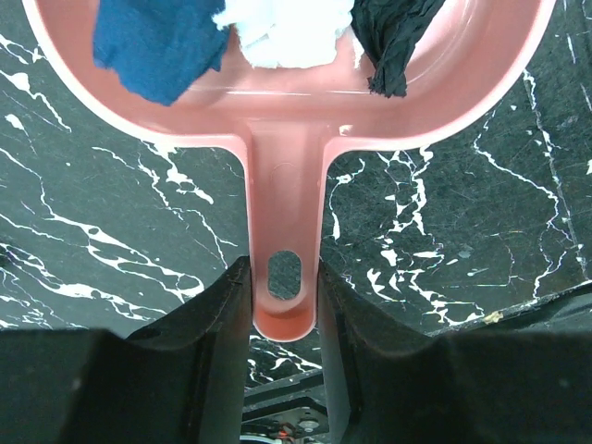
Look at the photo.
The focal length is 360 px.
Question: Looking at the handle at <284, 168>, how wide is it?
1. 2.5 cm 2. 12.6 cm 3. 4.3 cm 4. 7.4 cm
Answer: 1.

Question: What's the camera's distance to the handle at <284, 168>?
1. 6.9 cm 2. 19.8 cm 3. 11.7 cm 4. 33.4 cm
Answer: 3.

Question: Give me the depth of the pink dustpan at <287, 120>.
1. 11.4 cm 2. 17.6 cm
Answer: 1.

